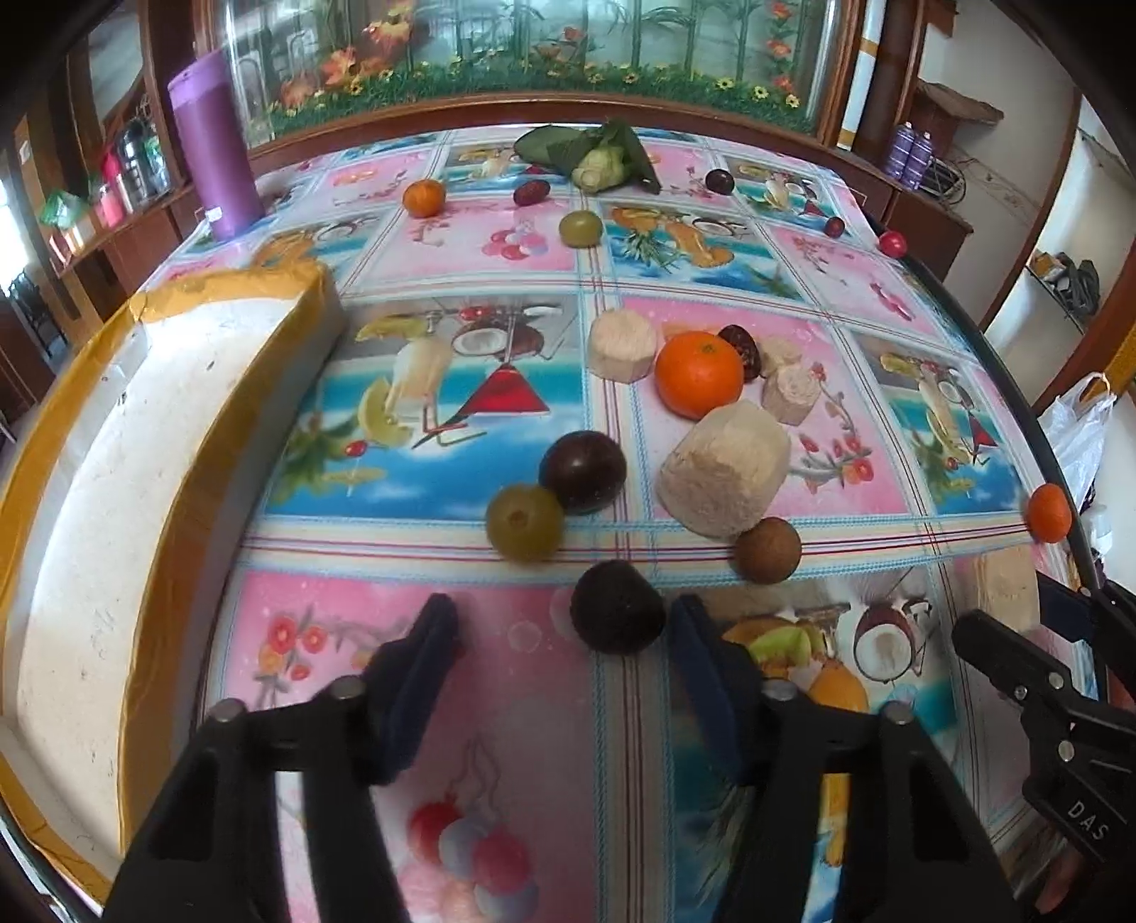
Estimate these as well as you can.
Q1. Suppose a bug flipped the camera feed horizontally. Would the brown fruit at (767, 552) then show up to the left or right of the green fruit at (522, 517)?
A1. left

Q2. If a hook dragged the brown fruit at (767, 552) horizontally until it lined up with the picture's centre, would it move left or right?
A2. left

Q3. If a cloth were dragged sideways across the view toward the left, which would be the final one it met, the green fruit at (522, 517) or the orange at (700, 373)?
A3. the green fruit

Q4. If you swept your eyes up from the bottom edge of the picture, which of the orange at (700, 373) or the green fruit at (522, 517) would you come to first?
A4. the green fruit

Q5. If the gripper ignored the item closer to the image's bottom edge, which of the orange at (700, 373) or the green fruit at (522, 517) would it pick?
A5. the orange

